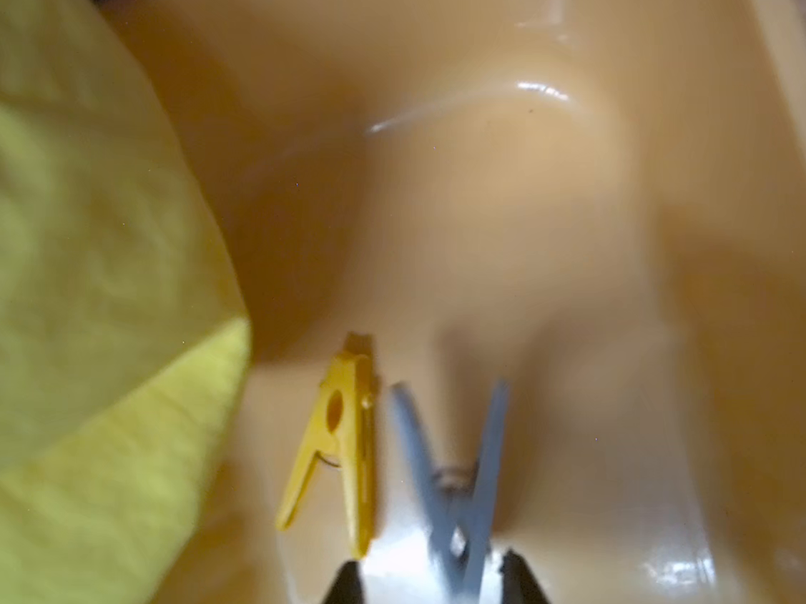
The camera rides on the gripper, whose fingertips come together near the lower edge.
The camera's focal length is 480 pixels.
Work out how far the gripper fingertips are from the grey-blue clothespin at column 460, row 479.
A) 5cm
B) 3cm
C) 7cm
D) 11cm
A)
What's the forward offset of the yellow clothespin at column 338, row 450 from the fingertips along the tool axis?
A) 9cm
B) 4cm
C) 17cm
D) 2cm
B)
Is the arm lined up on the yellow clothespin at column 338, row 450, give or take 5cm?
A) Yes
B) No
A)
